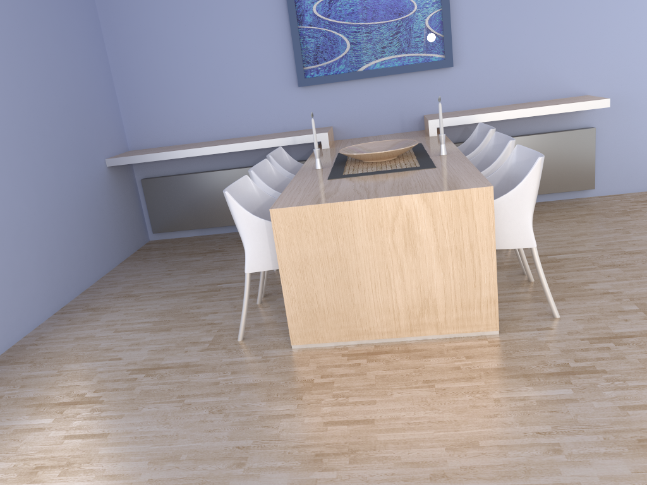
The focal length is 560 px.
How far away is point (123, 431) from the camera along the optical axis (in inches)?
89.7

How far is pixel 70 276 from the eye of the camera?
154 inches

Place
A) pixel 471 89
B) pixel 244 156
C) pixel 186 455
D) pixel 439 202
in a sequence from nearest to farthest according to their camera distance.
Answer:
pixel 186 455 → pixel 439 202 → pixel 471 89 → pixel 244 156

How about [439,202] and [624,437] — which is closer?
[624,437]

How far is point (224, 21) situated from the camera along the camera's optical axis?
15.0 feet

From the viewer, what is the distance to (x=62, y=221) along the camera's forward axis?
387cm

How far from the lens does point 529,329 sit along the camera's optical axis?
266 centimetres

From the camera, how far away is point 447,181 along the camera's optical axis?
265 cm

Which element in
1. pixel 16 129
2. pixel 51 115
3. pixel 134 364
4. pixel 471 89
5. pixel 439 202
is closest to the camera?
pixel 439 202

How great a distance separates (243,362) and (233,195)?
0.89 m

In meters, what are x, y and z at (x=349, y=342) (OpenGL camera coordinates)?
(0.13, -0.49, -2.74)

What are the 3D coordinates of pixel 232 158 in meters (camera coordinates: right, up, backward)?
(-0.79, 0.73, -4.91)

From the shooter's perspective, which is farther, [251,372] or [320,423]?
[251,372]

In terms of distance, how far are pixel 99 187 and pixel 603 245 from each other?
3678 mm

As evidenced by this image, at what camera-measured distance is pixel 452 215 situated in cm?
250

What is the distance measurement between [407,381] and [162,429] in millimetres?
1025

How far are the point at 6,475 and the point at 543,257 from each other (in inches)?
120

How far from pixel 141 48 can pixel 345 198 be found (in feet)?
9.92

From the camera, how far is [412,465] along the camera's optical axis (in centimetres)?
187

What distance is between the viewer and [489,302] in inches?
103

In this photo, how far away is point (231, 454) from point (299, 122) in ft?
10.7

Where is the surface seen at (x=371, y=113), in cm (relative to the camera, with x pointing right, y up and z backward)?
(40, 108, -468)
